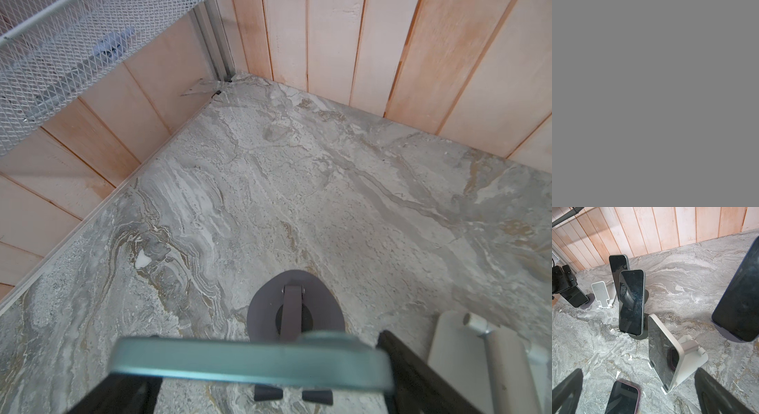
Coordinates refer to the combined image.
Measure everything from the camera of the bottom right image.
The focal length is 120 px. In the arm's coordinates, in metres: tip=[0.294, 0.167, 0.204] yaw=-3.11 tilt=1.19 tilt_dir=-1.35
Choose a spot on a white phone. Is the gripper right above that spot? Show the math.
White phone: at (661, 355)
Spot straight below the gripper: (676, 393)
Error right in the picture ≈ 0.002 m
Error up in the picture ≈ 0.039 m
Picture right, in the arm's axes = (cos(yaw), sin(yaw)) = (cos(-3.11), sin(-3.11)) = (-1.000, -0.032)
Picture up, in the arm's axes = (-sin(yaw), cos(yaw)) = (0.032, -1.000)
Move = error right × picture right + error up × picture up = 0.002 × (-1.000, -0.032) + 0.039 × (0.032, -1.000) = (-0.001, -0.039) m
New position = tip + move = (0.294, 0.167) + (-0.001, -0.039) = (0.293, 0.128) m
Length of the move = √((-0.001)² + (-0.039)²) = 0.039 m
Lined up (within 0.02 m)? 0.039 ≥ 0.02, so no
